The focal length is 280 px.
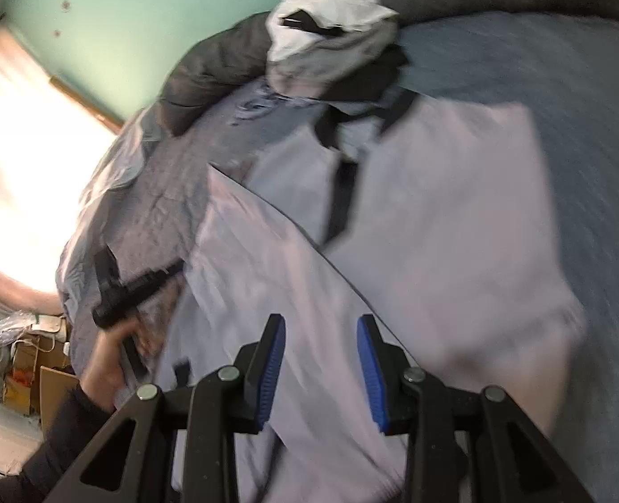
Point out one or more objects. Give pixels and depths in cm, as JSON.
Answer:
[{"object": "jacket", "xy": [446, 232], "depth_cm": 22.6}]

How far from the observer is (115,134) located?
142.9 centimetres

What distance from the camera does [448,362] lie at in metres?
0.185

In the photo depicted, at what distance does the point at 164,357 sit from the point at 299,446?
0.271 meters

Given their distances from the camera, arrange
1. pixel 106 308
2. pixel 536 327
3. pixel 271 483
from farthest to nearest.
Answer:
pixel 106 308, pixel 271 483, pixel 536 327

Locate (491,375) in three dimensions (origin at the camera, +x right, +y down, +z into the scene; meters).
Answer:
(0.141, 0.097, 0.163)

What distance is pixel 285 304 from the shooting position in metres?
0.299

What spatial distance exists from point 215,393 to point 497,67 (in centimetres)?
52.8

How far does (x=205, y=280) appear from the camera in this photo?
38.7 cm

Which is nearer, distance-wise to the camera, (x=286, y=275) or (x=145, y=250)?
(x=286, y=275)

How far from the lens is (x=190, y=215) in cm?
54.8

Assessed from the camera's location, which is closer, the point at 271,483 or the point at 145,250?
the point at 271,483

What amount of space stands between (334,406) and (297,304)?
0.375 feet

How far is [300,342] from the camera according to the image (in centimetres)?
27.0

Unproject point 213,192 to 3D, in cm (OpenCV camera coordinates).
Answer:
(-15.9, -9.7, 43.1)

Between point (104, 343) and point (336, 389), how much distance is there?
35.7 centimetres

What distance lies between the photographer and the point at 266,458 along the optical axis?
0.748 feet

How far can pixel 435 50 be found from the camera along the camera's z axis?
15.23 inches
